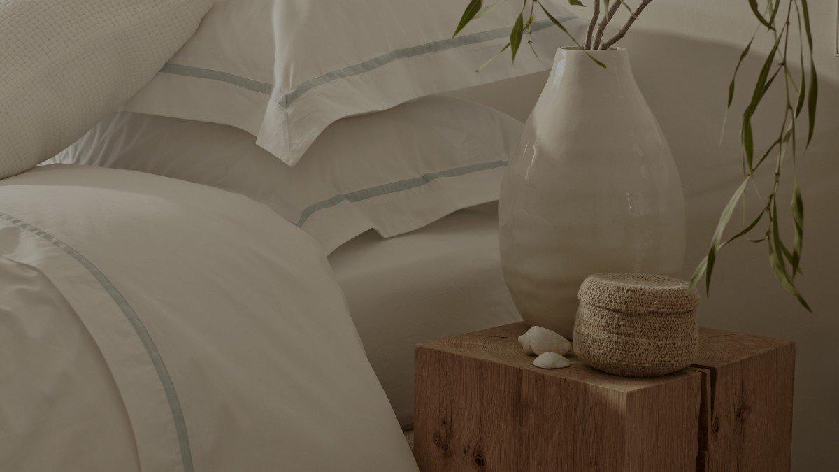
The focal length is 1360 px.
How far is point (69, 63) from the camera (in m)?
1.780
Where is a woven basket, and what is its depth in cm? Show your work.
Pixel: (635, 324)
Edges: (576, 319), (696, 329)
Apparent size = sqrt((696 - 576)**2 + (329 - 319)**2) = 120 px
True size ~ 12.5 cm
Depth = focal length * true size / apparent size = 1360 * 12.5 / 120 = 141.7 cm
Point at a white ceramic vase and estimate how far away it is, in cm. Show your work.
Pixel: (586, 189)
Edges: (558, 333), (617, 48)
Apparent size = sqrt((617 - 558)**2 + (333 - 48)**2) = 291 px
True size ~ 33.2 cm
Depth = focal length * true size / apparent size = 1360 * 33.2 / 291 = 155.2 cm
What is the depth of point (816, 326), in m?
1.832
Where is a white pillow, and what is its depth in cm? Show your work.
Pixel: (334, 167)
Edges: (59, 157), (502, 167)
Apparent size = sqrt((502 - 59)**2 + (167 - 157)**2) = 443 px
True size ~ 61.1 cm
Depth = focal length * true size / apparent size = 1360 * 61.1 / 443 = 187.6 cm
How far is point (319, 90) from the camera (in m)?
1.772
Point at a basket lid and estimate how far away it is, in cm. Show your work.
Pixel: (638, 293)
Edges: (579, 289), (698, 298)
Apparent size = sqrt((698 - 579)**2 + (298 - 289)**2) = 119 px
True size ~ 12.4 cm
Depth = focal length * true size / apparent size = 1360 * 12.4 / 119 = 141.7 cm
